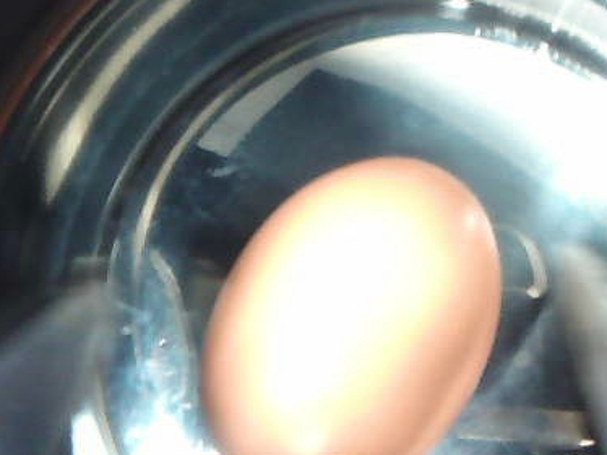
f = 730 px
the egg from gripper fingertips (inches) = 1.3
